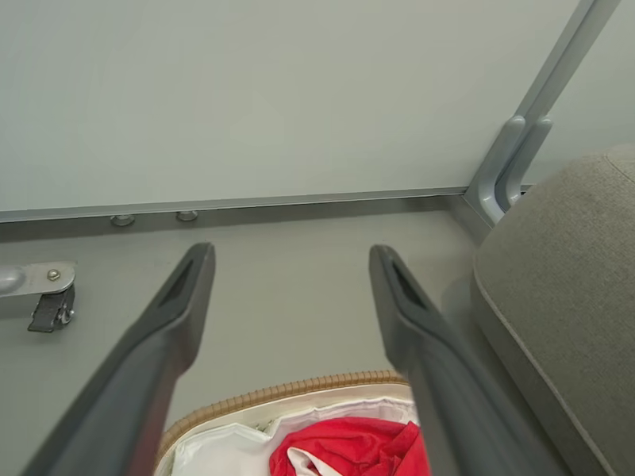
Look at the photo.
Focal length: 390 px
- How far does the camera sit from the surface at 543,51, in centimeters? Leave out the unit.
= 61.7
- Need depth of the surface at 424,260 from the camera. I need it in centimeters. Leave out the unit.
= 72.9
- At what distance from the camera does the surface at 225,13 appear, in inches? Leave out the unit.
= 16.5
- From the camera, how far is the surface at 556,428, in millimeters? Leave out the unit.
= 465
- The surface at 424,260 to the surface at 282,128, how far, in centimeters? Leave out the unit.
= 36.1
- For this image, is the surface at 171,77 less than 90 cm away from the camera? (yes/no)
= yes
